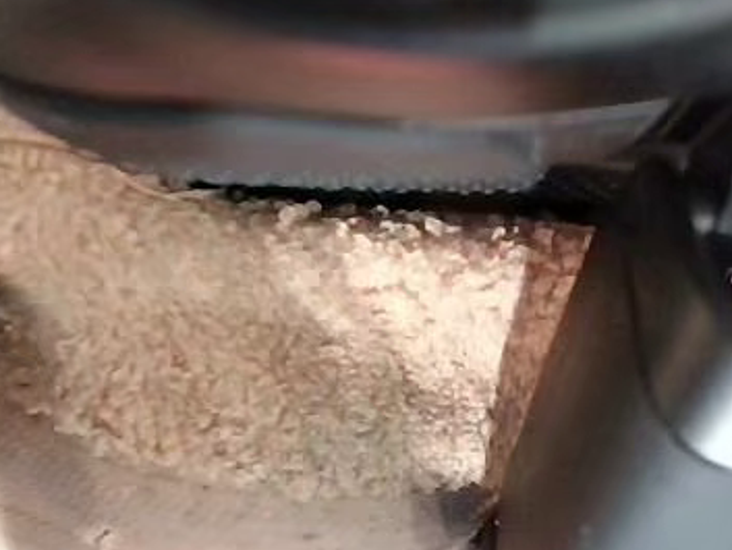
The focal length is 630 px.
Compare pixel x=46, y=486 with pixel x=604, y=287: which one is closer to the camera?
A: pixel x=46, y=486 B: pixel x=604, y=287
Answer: B
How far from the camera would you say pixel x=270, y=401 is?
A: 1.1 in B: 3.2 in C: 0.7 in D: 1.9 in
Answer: B
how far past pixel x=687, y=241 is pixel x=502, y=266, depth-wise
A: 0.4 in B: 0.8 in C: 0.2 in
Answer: B
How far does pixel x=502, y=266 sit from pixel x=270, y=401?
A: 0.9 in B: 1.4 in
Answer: B
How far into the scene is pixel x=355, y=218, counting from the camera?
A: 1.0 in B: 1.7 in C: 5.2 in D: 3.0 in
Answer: D
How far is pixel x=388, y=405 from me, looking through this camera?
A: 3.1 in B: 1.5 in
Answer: A
